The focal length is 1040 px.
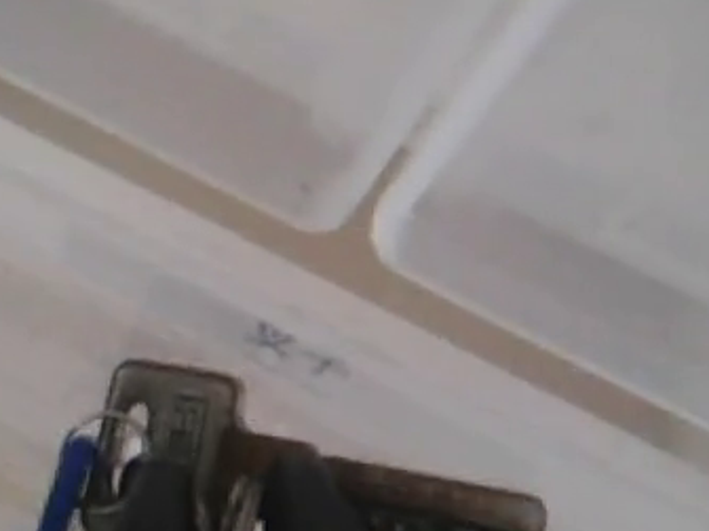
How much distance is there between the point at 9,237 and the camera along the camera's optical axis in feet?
0.944

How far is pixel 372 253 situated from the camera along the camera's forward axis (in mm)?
331

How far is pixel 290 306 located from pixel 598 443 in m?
0.100

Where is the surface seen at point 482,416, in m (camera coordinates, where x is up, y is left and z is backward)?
(-0.044, -0.037, -0.313)

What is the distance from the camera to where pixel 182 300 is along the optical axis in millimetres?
298

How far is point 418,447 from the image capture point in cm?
30.0

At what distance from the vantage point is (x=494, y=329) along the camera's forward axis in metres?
0.333

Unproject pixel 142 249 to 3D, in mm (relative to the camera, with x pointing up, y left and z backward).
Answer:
(5, 62, -302)

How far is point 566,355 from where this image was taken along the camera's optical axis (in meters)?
0.336

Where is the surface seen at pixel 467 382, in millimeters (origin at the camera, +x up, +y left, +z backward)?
(-35, -33, -318)

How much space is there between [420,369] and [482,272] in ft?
0.147

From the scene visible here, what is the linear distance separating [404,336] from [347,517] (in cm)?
21.7

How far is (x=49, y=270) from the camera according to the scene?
287 mm

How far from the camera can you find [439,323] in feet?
1.072

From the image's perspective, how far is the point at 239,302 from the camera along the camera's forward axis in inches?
11.99
